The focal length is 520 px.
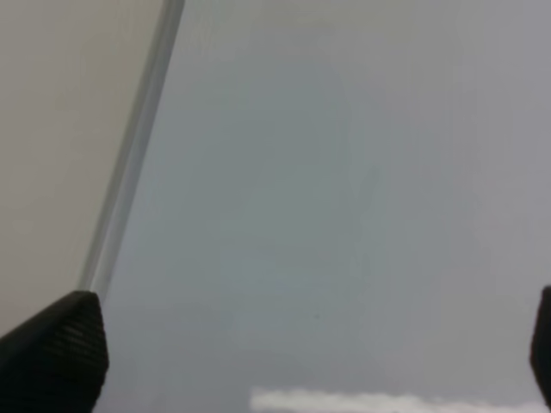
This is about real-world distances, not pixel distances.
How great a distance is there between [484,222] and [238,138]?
0.20 metres

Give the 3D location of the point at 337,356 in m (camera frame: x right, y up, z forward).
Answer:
(0.038, -0.097, 0.347)

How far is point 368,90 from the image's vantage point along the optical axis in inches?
16.89

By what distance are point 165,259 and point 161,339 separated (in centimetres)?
5.7

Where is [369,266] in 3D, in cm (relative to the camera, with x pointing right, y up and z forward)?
(6.3, -4.0, 37.0)

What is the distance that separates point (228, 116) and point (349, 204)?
0.407 ft

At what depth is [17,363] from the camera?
3.64 inches

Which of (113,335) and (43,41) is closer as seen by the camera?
(113,335)

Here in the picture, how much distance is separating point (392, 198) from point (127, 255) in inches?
7.87

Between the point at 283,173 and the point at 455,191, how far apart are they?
12.9 centimetres

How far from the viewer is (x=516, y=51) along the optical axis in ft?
1.44

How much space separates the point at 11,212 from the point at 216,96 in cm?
18.3

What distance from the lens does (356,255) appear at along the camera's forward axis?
373mm

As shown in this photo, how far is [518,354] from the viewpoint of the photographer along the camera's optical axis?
34.3 cm

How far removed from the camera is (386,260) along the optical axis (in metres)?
0.37

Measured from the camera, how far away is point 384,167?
40.0 centimetres

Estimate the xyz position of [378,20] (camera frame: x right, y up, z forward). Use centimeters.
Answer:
(8.6, 16.6, 45.9)

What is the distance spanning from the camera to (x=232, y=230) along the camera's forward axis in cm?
38.7

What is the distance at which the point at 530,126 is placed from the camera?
40.9cm
